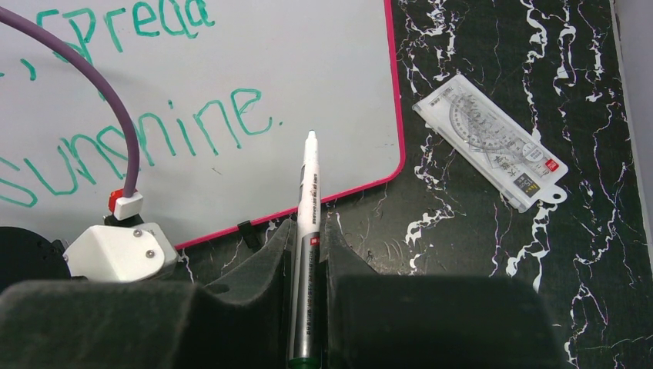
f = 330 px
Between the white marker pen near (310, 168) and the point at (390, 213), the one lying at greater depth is the point at (390, 213).
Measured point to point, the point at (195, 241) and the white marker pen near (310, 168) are 22.0 centimetres apart.
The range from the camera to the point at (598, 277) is 33.7 centimetres.
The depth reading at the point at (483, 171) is 38.1 centimetres.
